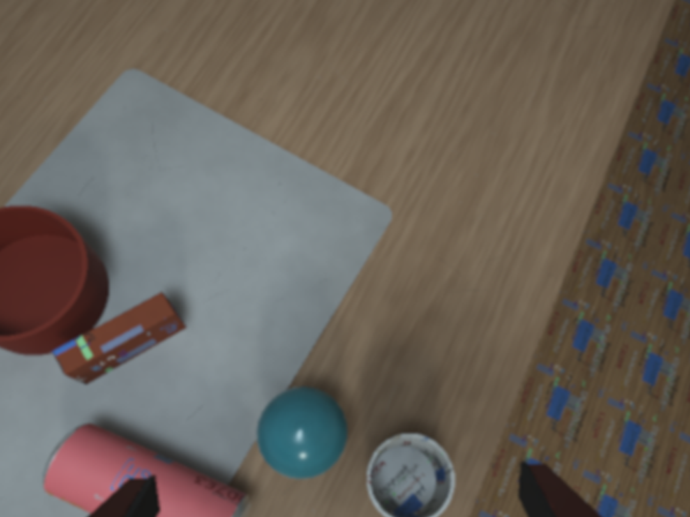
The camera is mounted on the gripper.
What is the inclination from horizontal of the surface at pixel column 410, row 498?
Around 0°

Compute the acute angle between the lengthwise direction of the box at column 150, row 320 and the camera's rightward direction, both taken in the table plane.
Around 33°

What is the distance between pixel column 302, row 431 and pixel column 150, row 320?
Around 14.5cm

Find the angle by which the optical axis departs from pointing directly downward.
Around 23°

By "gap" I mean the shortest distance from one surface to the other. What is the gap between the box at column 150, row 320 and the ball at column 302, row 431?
Around 9.8cm

